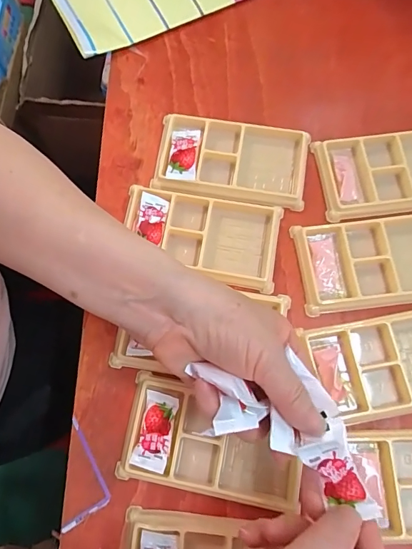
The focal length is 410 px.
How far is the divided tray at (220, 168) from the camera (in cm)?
37.5
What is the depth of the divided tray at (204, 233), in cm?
35.5
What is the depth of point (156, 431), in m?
0.31
